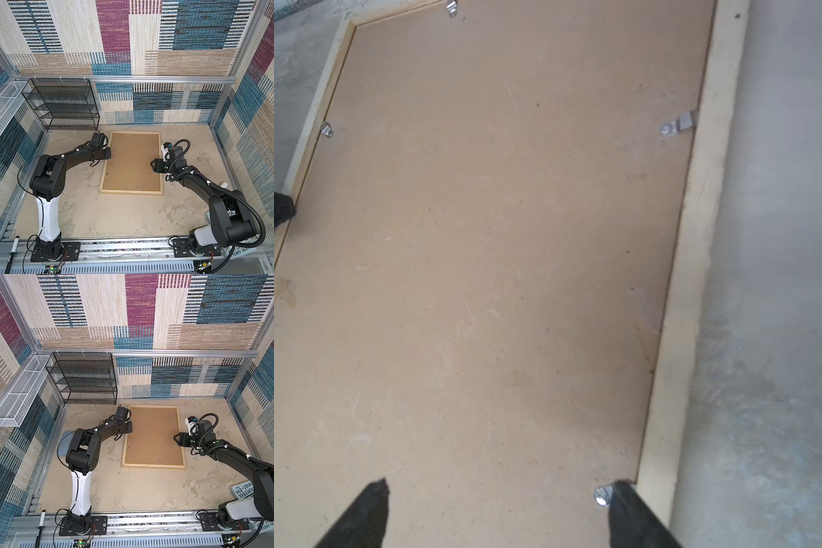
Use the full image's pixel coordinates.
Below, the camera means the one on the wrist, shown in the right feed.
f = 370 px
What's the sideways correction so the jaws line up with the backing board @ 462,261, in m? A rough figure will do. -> 0.02 m left
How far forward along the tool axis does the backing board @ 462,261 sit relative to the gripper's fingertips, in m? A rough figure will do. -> 0.17 m
